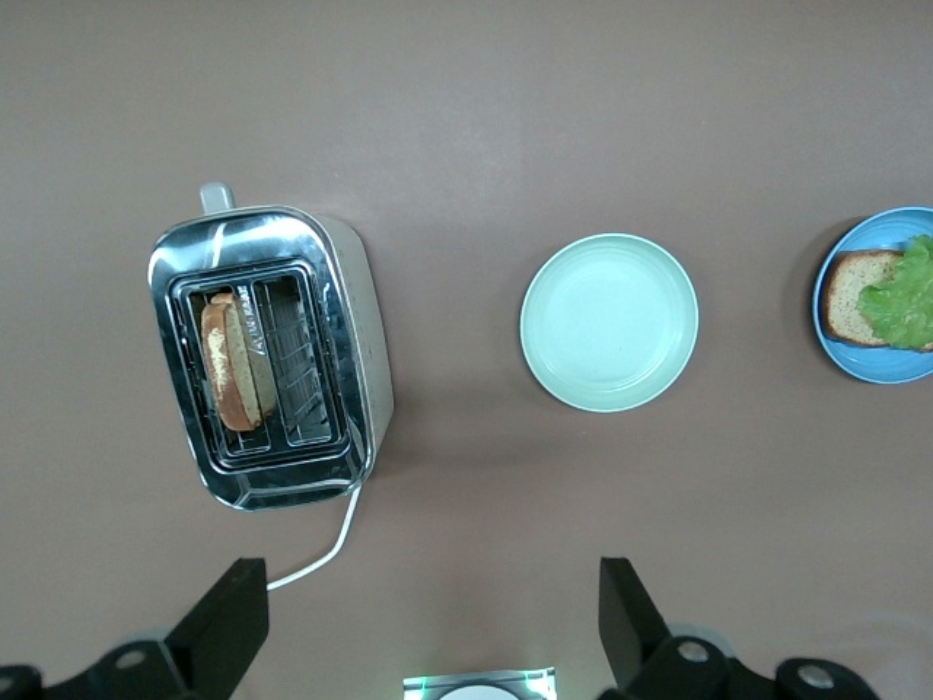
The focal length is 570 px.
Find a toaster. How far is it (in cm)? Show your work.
Pixel: (293, 269)
Opposite edges: (241, 209), (314, 500)
Span in the image = √((314 - 241)² + (500 - 209)²) = 300 px
Physical span ≈ 24.4 cm
Distance from the camera = focal length · physical span / span in the image = 570 · 24.4 / 300 = 46.4 cm
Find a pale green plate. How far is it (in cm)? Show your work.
Pixel: (610, 314)
Opposite edges: (521, 323), (697, 323)
Span in the image = 697 - 521 = 176 px
Physical span ≈ 19.7 cm
Distance from the camera = focal length · physical span / span in the image = 570 · 19.7 / 176 = 63.8 cm
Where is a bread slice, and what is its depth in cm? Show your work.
Pixel: (860, 269)
Opposite edges: (851, 343), (865, 251)
Span in the image = √((865 - 851)² + (343 - 251)²) = 93 px
Physical span ≈ 10.3 cm
Distance from the camera = focal length · physical span / span in the image = 570 · 10.3 / 93 = 63.1 cm
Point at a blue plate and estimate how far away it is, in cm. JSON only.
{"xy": [889, 229], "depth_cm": 62.7}
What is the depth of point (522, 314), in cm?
61.5
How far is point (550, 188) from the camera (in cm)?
61.3
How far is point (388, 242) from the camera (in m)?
0.619
